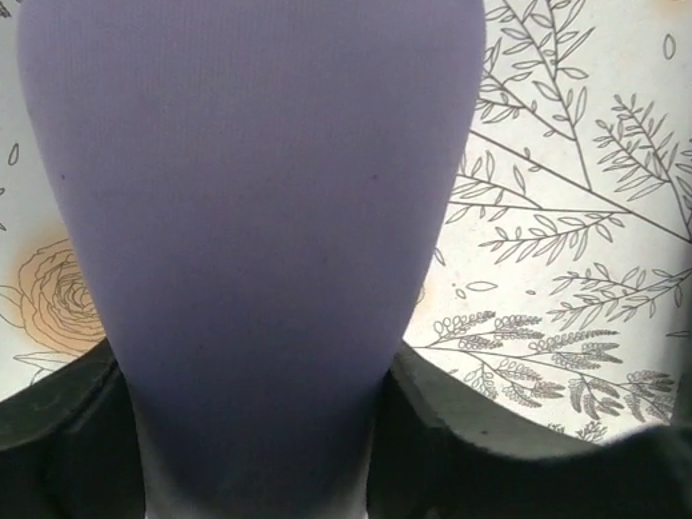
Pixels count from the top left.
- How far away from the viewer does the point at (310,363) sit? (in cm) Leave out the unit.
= 9.8
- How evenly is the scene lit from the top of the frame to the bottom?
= Unevenly; darker toward the bottom
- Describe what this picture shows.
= A close-up of a smooth purple-grey object held between dark gripper fingers, over a white surface printed with line-drawn leaves and an orange flower.
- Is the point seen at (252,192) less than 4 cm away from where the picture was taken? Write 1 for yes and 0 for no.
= 0
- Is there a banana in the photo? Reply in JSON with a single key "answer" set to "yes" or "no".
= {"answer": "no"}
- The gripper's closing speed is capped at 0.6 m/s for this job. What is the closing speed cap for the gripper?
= The gripper's closing speed is capped at 0.6 m/s.
